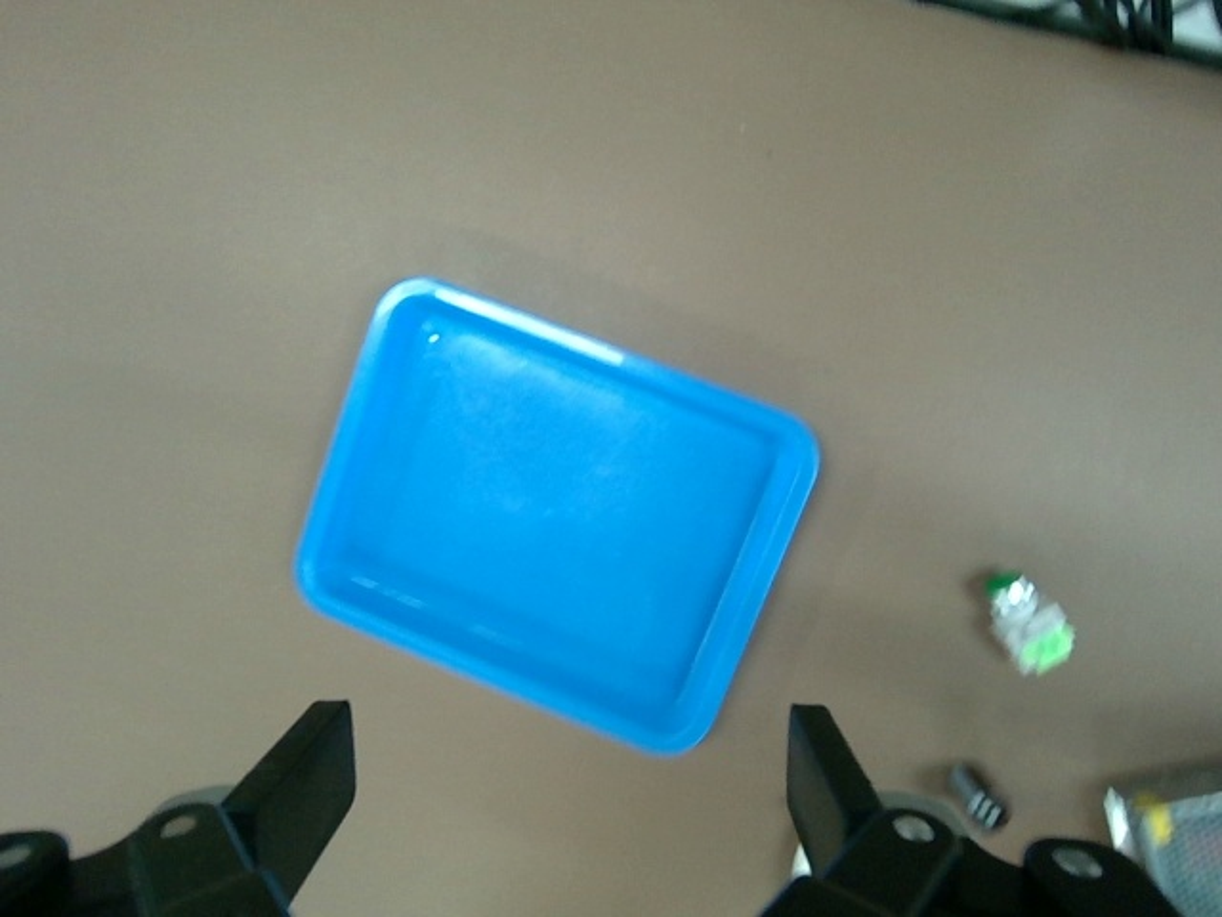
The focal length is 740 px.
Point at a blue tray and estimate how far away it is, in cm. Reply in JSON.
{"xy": [554, 514], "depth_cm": 56.0}
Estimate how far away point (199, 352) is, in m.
0.578
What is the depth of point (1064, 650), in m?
0.500
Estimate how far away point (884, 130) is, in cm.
50.8
